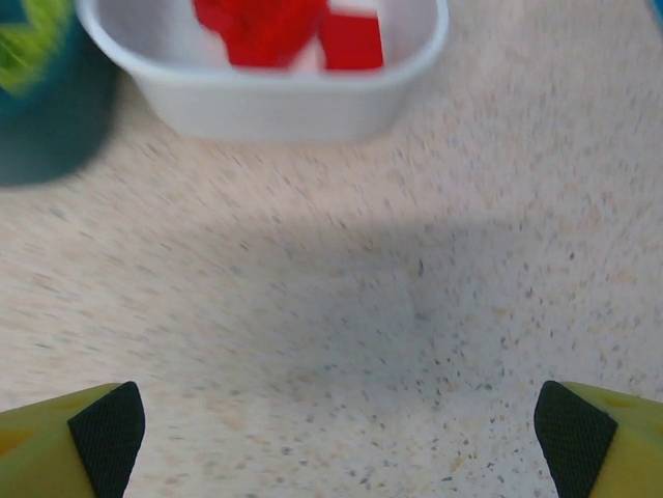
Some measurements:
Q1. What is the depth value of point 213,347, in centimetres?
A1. 19.1

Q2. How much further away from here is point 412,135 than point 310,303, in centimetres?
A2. 3.9

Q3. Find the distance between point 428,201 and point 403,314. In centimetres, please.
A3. 6.7

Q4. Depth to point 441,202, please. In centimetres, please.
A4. 22.7

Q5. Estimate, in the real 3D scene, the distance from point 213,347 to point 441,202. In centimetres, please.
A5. 14.3

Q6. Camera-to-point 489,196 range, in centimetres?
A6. 23.2

